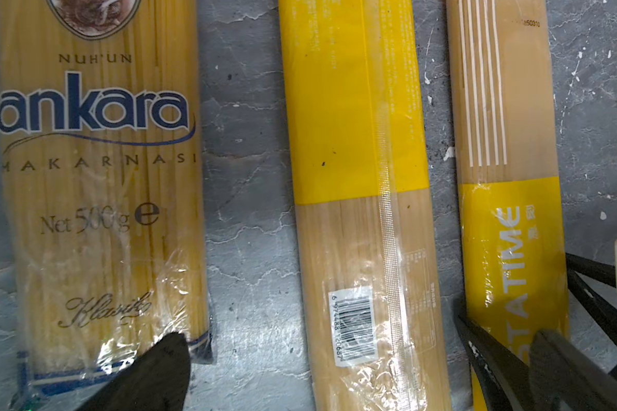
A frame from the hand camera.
Which direction along each gripper axis, and how far, to get the fingertips on the ankara bag at (102, 132), in mm? Answer: 111 mm to the left; 29 mm up; 80 mm forward.
Please give the horizontal and the vertical move that line up the jaws with the barcode bag at (349, 132). Report lengths in mm. Answer: 4 mm to the left; 12 mm up.
how much further forward from fingertips to the barcode bag at (349, 132)
Report lengths in mm. Answer: 120 mm.
